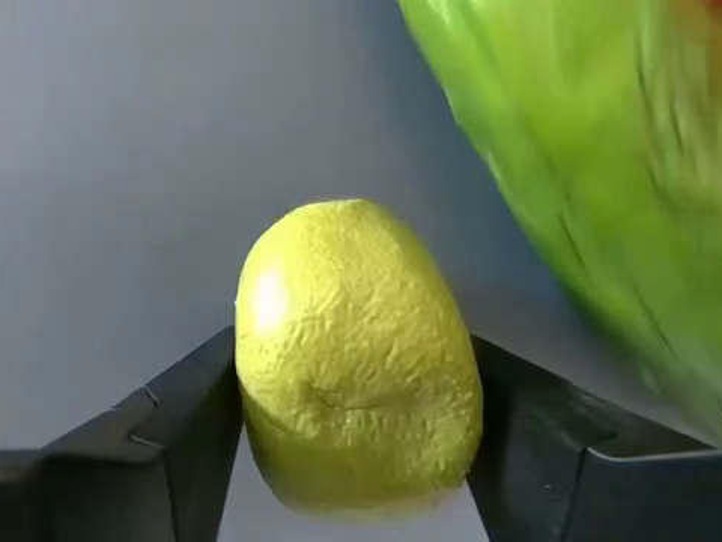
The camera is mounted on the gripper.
- For my lab report, what is the width of the small rounded yellow-green lime seen at (352, 354)? No need to be exact.
- 0.04m
- How much does the small rounded yellow-green lime seen at (352, 354) measure along its longest side? No need to be exact.
- 0.05m
- distance camera the small rounded yellow-green lime seen at (352, 354)
No need to be exact.
- 0.07m
